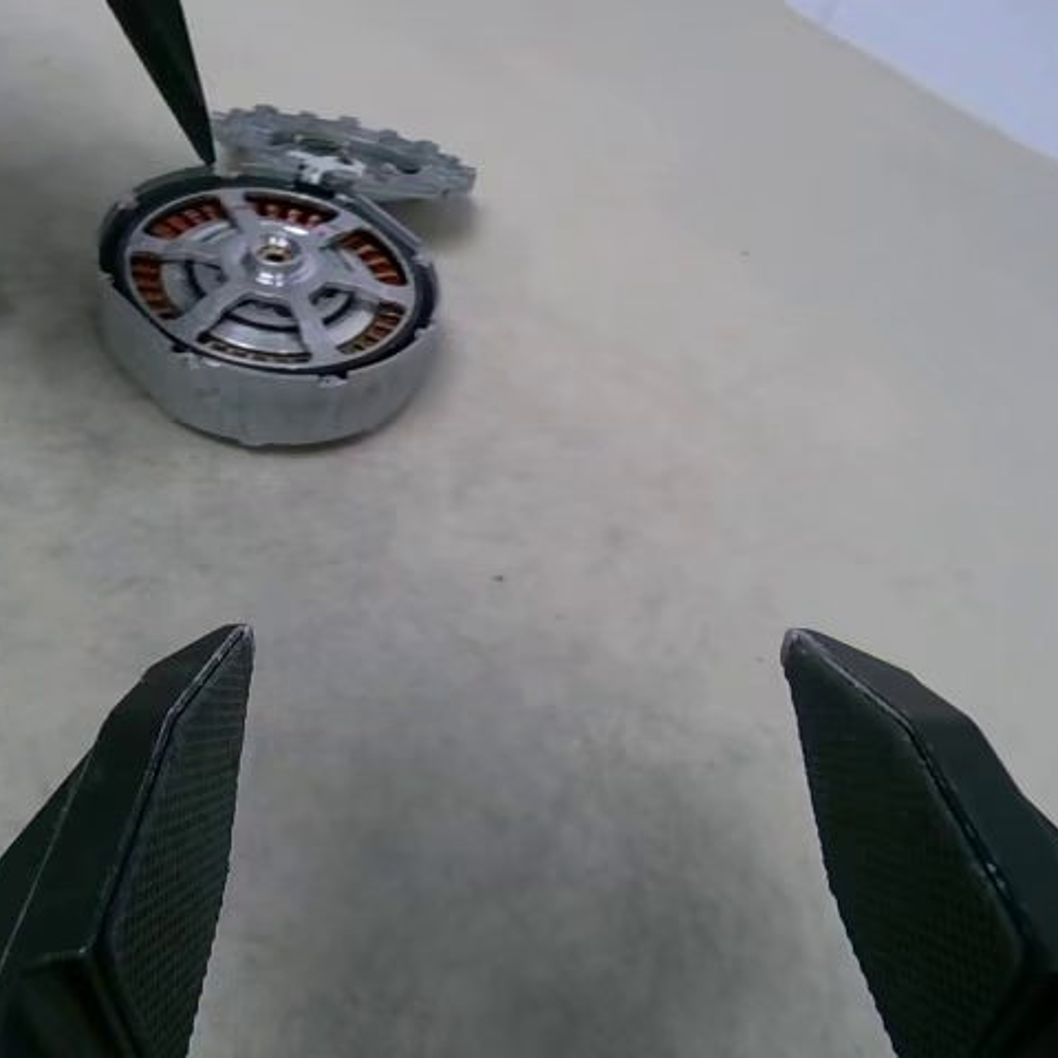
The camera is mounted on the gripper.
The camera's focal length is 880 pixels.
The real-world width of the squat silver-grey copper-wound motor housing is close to 89 mm.
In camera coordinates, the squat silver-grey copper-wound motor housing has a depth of 221 mm.
